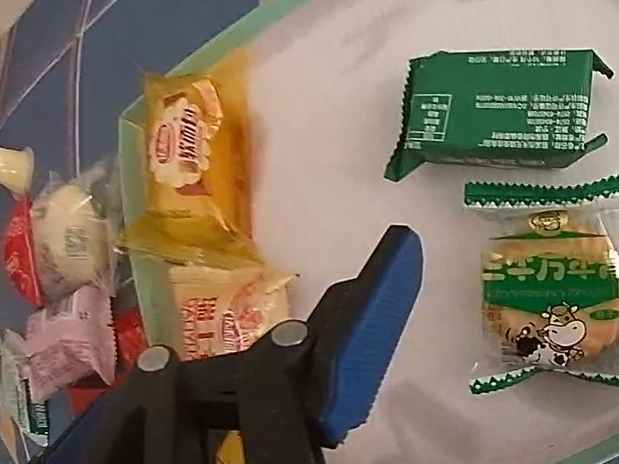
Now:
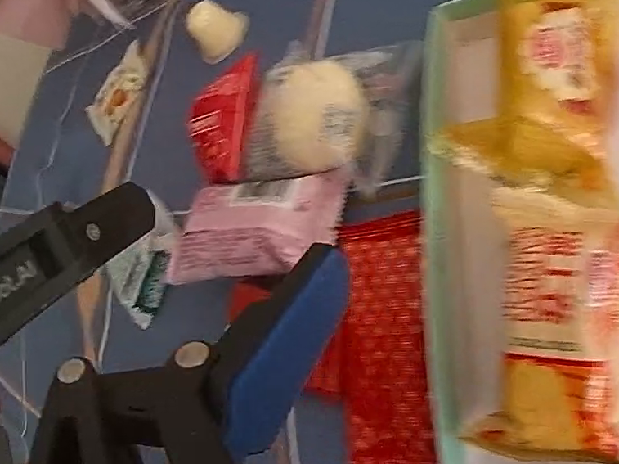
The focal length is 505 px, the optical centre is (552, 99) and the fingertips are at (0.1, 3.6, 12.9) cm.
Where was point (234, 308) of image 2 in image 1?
[77, 410]
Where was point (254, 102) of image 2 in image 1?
[33, 237]
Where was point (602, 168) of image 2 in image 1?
[239, 232]
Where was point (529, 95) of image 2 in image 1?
[158, 190]
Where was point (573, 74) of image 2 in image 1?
[184, 161]
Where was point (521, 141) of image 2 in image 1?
[172, 226]
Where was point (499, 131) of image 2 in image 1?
[151, 225]
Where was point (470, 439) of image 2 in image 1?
out of view
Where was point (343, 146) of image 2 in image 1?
[84, 260]
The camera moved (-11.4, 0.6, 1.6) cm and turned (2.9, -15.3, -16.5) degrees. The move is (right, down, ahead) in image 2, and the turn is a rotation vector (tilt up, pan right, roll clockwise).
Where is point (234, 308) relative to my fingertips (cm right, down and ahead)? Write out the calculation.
Same point in image 1: (77, 410)
Lens distortion: too large to triangulate
Estimated depth: about 19.0 cm
Right of the camera: about -15.1 cm
Down from the camera: about 10.0 cm
From the fingertips = (right, down, depth) - fingertips = (-15.1, 10.0, 19.0) - (0.1, 3.6, 12.9) = (-15.2, 6.4, 6.1) cm
If I closed now, would that point be between the fingertips? no
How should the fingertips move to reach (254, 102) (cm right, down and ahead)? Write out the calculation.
Same point in image 1: (33, 237)
Lens distortion: too large to triangulate
Estimated depth: about 23.4 cm
Right of the camera: about -15.8 cm
Down from the camera: about 0.2 cm
From the fingertips = (right, down, depth) - fingertips = (-15.8, 0.2, 23.4) - (0.1, 3.6, 12.9) = (-15.9, -3.4, 10.5) cm
If I closed now, would that point be between the fingertips? no
